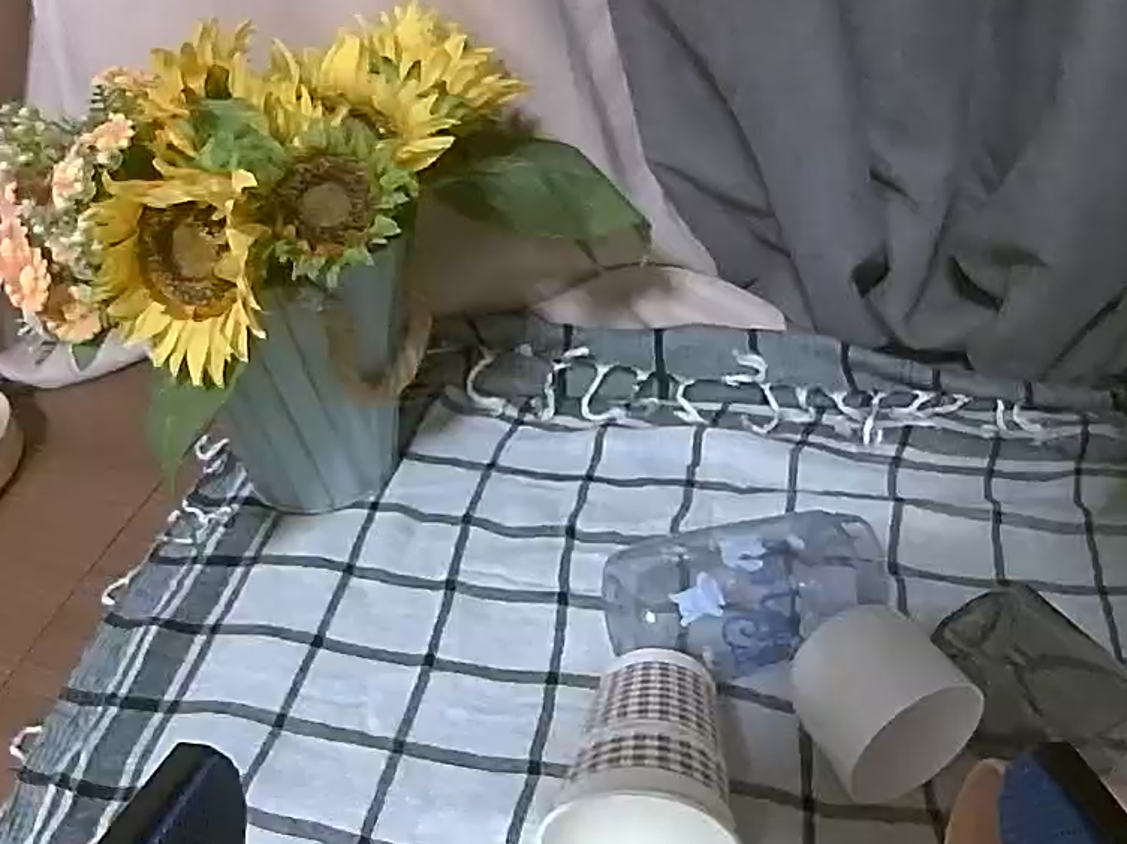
**Which way should the camera pan to bring the paper cup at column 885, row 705 to the centre of the view, left or right?**
Right

**If the paper cup gets towed away from the middle of the image, which side goes last, right or left?**
Left

